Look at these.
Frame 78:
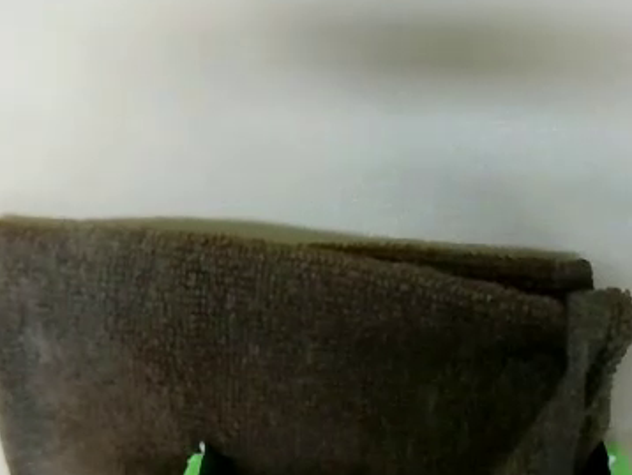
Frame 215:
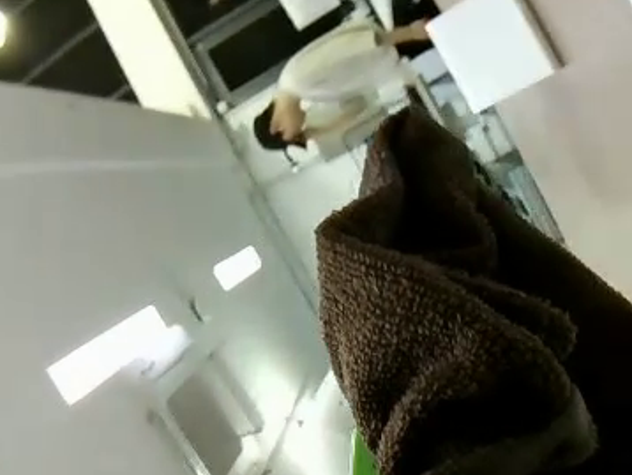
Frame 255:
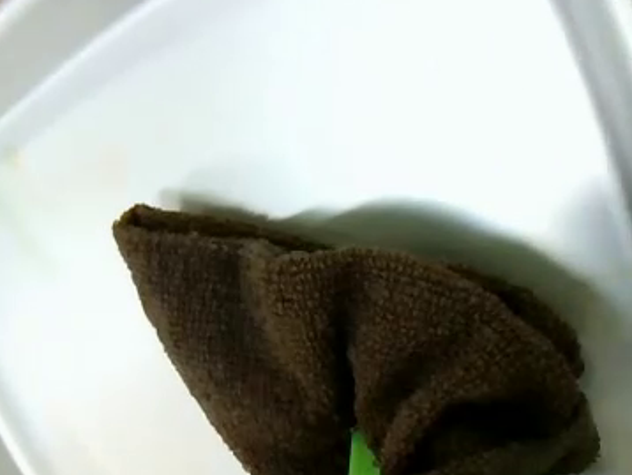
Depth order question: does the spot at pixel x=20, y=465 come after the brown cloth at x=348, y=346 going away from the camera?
Yes.
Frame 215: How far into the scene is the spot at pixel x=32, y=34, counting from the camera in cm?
583.7
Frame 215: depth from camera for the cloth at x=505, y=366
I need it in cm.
10.9
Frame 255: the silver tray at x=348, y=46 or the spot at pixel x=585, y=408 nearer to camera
spot at pixel x=585, y=408
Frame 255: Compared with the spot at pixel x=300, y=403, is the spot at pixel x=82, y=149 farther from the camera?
Yes.
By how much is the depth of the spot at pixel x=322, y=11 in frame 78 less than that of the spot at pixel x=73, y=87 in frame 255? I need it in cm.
3.9
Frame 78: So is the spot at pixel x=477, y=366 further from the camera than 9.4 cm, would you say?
Yes.
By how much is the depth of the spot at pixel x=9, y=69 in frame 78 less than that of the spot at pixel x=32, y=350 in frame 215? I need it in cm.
228.5
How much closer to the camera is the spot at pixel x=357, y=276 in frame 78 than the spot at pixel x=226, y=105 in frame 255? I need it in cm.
3.3
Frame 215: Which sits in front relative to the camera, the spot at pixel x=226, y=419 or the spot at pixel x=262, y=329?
spot at pixel x=226, y=419
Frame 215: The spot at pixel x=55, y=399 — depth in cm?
240.7
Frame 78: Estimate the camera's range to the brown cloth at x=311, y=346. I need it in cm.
12.6
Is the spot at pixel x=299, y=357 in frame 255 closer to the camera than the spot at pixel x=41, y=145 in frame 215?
Yes.
